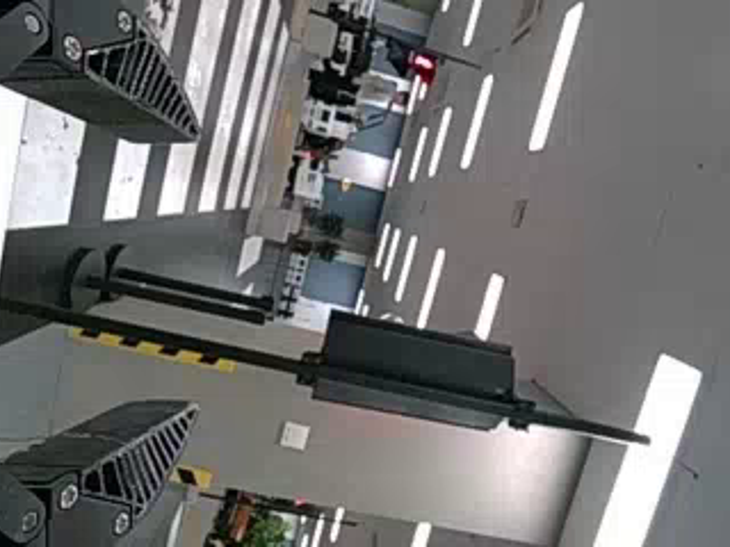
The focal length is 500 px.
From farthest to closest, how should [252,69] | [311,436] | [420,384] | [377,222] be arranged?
[377,222]
[252,69]
[311,436]
[420,384]

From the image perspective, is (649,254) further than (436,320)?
No

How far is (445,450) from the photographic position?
2455 mm

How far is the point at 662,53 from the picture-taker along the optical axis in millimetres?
2718

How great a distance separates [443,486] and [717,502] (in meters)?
1.169

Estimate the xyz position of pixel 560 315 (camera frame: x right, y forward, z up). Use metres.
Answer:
(1.270, 3.186, -0.275)

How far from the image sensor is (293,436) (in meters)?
2.398

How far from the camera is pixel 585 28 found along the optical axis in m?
3.778

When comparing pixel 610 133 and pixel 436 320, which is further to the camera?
pixel 436 320

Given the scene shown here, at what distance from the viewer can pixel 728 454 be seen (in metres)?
1.735

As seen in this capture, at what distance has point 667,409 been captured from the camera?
2.062 m

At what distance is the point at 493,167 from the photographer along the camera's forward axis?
17.035 feet

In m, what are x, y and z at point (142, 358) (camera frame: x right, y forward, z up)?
(-1.022, 2.288, -0.395)

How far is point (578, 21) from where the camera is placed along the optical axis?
12.922ft

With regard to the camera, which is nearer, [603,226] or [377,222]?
[603,226]

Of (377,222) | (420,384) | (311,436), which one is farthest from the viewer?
(377,222)

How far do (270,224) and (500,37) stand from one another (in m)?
3.851

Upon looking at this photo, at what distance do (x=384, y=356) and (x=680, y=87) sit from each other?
7.023ft

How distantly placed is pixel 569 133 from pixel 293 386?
2.776m

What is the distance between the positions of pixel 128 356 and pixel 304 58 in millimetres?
5508

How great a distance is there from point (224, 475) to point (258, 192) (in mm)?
4744

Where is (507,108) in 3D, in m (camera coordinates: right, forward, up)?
(1.517, 5.198, 1.761)

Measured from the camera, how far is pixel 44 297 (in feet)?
6.680
